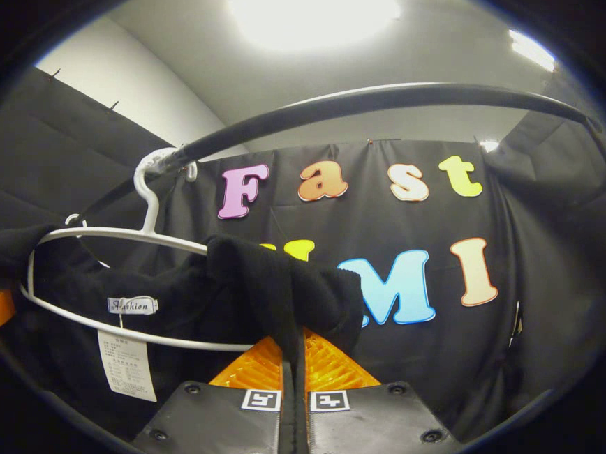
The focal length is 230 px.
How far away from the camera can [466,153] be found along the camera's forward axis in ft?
2.92

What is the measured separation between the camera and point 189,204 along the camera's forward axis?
1.13 meters

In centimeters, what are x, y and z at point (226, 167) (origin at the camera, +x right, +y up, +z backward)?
(-45.1, 40.8, -122.7)

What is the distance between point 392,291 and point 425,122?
96.07 inches

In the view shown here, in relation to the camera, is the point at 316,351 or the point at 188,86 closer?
the point at 316,351

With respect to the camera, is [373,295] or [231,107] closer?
[373,295]

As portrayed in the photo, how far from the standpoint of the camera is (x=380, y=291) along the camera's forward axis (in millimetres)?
723

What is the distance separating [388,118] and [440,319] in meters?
2.41

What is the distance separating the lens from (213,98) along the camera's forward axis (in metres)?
2.00

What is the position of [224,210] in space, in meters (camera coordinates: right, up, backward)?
(-0.395, 0.097, -1.072)

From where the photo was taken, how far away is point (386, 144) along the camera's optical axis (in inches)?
42.22

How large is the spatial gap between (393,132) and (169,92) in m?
2.61

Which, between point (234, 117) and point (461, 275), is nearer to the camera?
point (461, 275)

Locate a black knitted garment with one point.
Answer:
(175, 304)

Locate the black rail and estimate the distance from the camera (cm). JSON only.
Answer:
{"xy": [372, 101], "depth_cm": 11.0}

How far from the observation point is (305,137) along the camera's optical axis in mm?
2545

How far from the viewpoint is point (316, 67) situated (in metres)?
1.62

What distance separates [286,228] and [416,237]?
21.01 inches

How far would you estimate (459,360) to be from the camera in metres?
0.51

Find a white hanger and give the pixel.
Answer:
(126,233)
